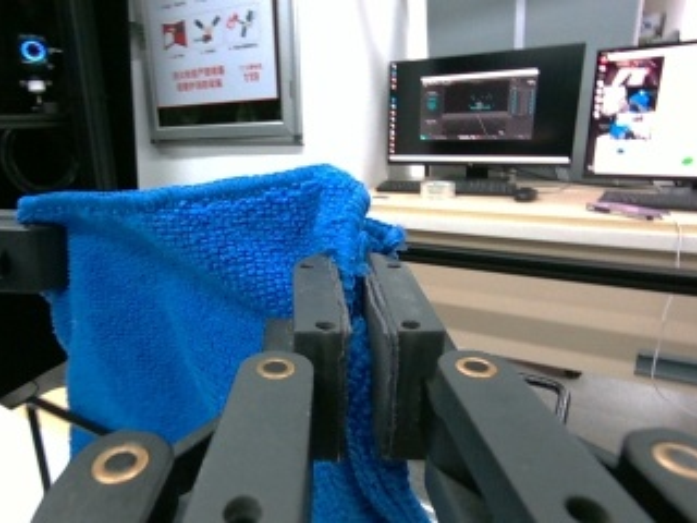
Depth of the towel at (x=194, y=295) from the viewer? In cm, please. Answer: about 14.4 cm
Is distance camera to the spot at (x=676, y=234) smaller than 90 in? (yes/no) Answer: yes
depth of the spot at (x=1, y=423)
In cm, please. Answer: about 58.2 cm
